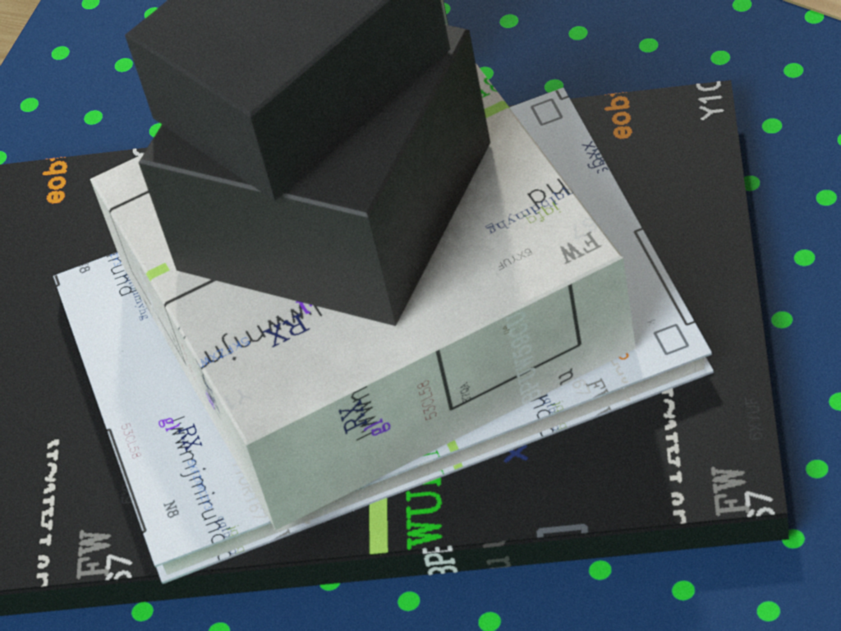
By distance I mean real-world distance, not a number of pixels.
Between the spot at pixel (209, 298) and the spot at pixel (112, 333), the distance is 66 millimeters.
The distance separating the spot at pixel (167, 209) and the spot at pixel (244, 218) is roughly 26 millimeters.
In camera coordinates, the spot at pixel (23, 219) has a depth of 846 millimeters.
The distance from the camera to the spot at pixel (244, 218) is 713 millimeters.
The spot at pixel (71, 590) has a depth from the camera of 756 millimeters.
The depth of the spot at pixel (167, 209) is 725 millimeters.
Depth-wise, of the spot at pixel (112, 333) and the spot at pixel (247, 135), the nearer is the spot at pixel (247, 135).
